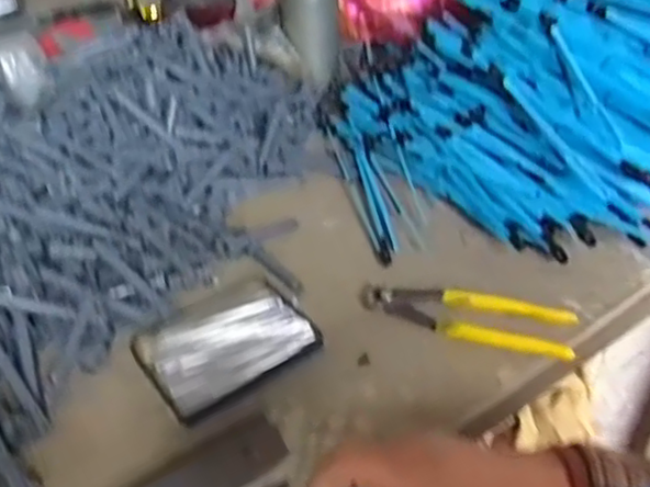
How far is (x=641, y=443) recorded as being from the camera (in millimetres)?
993

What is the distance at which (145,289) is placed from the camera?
1.983ft

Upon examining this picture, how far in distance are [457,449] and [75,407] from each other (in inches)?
12.54

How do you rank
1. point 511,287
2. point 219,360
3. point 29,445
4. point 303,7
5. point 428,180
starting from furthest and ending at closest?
point 303,7
point 428,180
point 511,287
point 219,360
point 29,445

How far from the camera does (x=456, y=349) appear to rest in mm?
561

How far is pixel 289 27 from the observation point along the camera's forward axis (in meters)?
0.841

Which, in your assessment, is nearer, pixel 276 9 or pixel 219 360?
pixel 219 360

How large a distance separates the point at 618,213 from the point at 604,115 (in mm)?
89

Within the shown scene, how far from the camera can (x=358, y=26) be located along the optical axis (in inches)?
36.90

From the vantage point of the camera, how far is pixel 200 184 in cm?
72.8

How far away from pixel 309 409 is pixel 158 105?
15.02 inches

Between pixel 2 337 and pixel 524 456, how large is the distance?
1.319 feet

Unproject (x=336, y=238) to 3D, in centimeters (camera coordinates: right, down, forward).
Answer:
(1.1, -0.5, 68.4)

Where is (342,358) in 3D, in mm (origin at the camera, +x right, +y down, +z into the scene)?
(13, 90, 569)

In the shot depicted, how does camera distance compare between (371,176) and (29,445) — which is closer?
(29,445)

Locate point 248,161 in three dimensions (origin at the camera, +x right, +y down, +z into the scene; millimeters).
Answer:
(-78, -84, 743)

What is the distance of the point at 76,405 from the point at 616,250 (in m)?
0.467

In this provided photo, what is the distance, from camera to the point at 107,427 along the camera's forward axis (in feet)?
1.728

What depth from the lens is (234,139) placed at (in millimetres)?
756

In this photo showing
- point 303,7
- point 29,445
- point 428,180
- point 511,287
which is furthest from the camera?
point 303,7

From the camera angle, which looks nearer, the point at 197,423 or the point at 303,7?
the point at 197,423

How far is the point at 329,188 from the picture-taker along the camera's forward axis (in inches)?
29.07

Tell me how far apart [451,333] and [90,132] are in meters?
0.403
